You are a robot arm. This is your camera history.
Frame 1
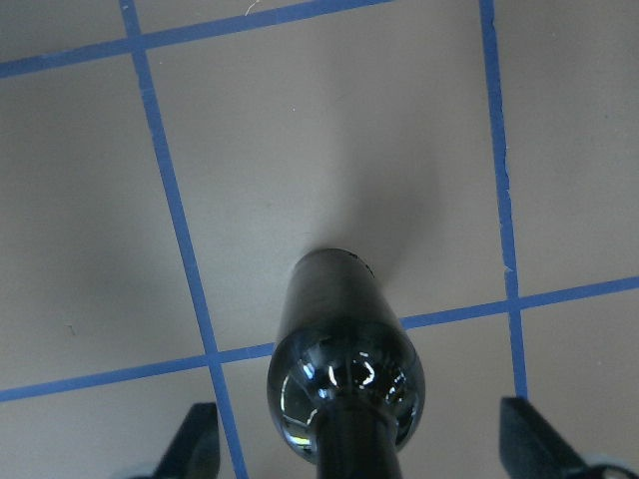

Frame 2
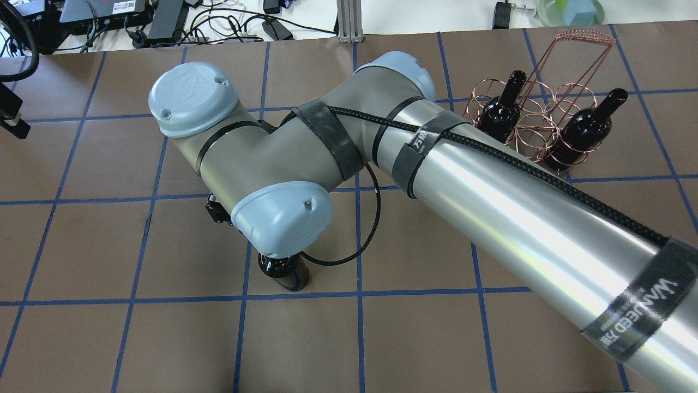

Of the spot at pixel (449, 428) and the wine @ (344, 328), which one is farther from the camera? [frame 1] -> The spot at pixel (449, 428).
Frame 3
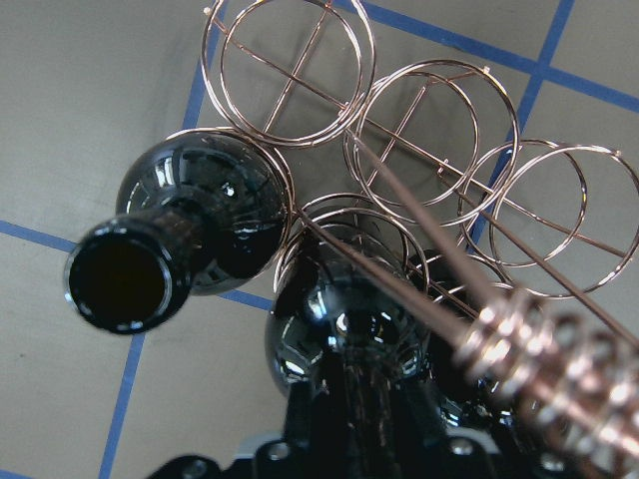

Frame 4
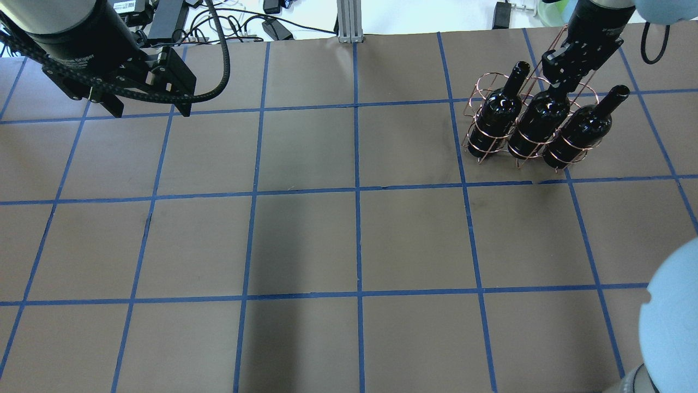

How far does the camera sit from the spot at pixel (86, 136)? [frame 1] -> 12.9 in.
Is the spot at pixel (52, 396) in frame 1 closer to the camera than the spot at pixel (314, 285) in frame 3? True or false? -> False.
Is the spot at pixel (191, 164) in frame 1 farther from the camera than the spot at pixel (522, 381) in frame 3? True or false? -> True.
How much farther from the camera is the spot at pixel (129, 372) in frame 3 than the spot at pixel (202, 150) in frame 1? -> 2.6 in.
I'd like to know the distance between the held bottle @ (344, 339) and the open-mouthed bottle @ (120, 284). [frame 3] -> 2.9 in.
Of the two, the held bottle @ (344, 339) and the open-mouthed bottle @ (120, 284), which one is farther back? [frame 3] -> The held bottle.
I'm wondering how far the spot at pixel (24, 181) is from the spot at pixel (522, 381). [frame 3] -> 14.7 in.
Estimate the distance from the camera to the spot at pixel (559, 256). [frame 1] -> 13.9 in.
